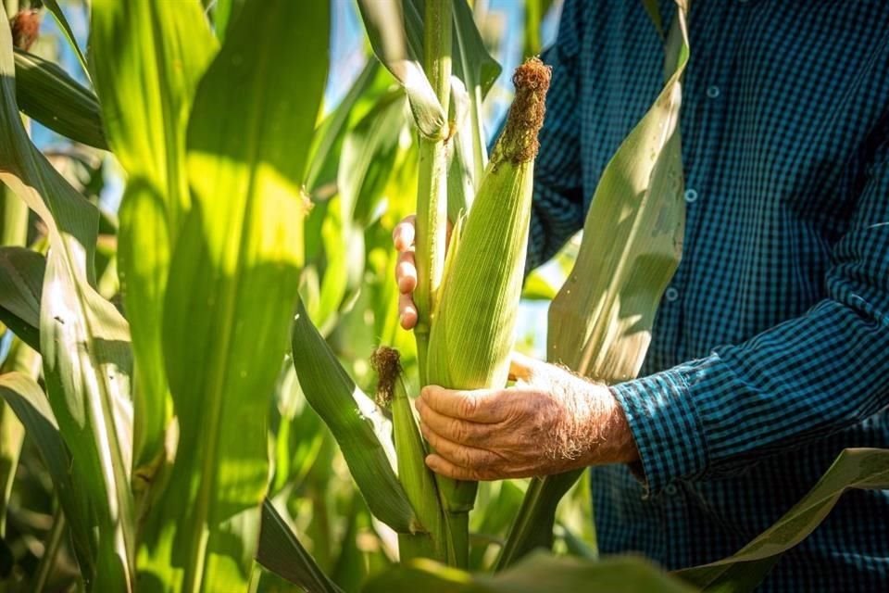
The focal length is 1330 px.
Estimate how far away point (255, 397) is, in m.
0.794
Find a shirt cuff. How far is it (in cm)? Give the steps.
Position in the image: (664, 425)
Edges: (656, 373), (673, 480)
Size in the image = √((673 − 656)² + (480 − 373)²) = 108 px
Actual size ≈ 8.7 cm
Depth = focal length × actual size / size in the image = 1330 × 8.7 / 108 = 107.1 cm
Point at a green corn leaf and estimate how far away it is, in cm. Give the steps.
Position in the image: (352, 424)
Edges: (296, 315), (409, 532)
Size in the image = √((409 − 296)² + (532 − 315)²) = 245 px
Actual size ≈ 17.9 cm
Depth = focal length × actual size / size in the image = 1330 × 17.9 / 245 = 97.2 cm
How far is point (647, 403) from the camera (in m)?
1.069
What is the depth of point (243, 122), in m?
0.747
